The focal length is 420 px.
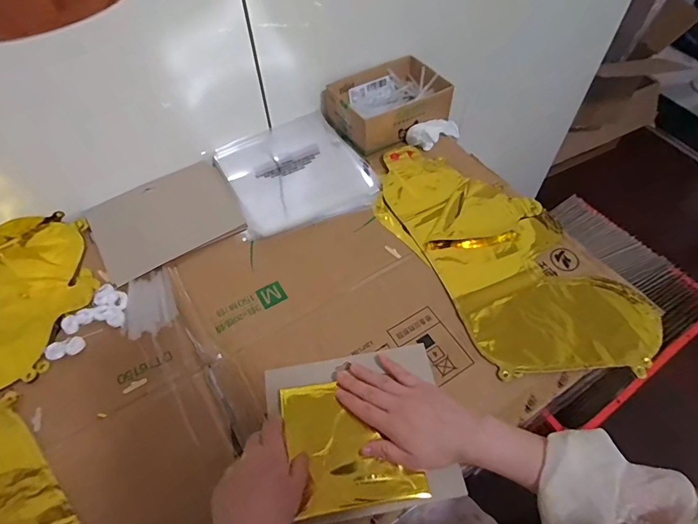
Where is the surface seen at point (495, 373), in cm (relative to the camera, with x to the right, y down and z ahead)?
(17.3, 13.2, 49.6)

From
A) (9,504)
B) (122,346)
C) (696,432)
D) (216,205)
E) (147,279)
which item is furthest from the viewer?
(696,432)

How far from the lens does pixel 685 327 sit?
842 millimetres

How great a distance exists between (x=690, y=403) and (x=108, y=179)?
1785 millimetres

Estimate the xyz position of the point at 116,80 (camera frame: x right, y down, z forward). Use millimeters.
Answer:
(-343, -268, 621)

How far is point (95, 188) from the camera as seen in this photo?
662 millimetres

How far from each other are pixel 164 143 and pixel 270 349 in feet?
1.337

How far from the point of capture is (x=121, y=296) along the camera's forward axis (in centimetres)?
55.5

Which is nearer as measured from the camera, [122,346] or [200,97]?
[122,346]

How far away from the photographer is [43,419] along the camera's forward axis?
1.544ft

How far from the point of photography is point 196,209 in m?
0.646

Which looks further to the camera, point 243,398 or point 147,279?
point 147,279

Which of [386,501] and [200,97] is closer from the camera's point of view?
[386,501]

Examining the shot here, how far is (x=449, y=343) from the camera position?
51.8cm

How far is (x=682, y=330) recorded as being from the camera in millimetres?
841

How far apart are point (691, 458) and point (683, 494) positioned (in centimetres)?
139.4

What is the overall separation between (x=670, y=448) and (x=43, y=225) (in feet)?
6.085

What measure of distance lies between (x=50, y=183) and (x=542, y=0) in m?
1.182

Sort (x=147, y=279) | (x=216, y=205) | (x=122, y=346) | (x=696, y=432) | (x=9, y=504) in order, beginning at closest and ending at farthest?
(x=9, y=504)
(x=122, y=346)
(x=147, y=279)
(x=216, y=205)
(x=696, y=432)

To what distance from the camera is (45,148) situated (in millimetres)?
601

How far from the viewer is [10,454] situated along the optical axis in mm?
446

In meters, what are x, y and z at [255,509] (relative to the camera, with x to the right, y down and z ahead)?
(-0.080, 0.211, 0.358)

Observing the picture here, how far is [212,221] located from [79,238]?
0.196 metres
